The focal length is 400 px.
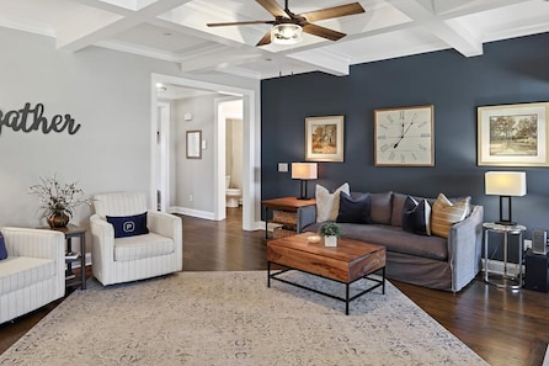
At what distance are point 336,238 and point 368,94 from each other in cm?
261

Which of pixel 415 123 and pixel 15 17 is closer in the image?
pixel 15 17

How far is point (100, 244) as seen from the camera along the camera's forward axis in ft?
13.0

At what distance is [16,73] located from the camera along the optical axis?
4112mm

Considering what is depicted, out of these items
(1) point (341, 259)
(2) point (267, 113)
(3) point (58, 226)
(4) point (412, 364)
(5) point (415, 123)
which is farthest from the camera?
(2) point (267, 113)

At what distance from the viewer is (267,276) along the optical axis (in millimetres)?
4228

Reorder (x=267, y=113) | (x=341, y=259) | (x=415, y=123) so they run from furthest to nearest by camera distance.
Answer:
1. (x=267, y=113)
2. (x=415, y=123)
3. (x=341, y=259)

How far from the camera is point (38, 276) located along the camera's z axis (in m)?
3.35

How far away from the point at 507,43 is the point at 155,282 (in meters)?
4.55

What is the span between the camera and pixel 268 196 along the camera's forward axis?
22.8 feet

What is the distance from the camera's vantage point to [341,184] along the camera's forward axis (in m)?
5.98

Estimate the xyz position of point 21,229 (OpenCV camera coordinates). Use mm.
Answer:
(-2298, 419, 3676)

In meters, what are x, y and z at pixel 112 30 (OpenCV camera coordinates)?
(-1.50, -1.42, 3.65)

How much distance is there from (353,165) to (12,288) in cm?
429

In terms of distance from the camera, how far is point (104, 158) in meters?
4.91

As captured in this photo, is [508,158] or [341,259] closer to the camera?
[341,259]

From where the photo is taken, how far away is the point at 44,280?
11.2 ft

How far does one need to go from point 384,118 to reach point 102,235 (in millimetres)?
3761

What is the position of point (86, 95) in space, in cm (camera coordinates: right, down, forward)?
(-222, -104, 468)

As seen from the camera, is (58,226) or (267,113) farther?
(267,113)

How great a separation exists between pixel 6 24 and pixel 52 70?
60 centimetres

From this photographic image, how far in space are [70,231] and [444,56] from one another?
4.62m

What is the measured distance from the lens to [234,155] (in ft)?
33.2
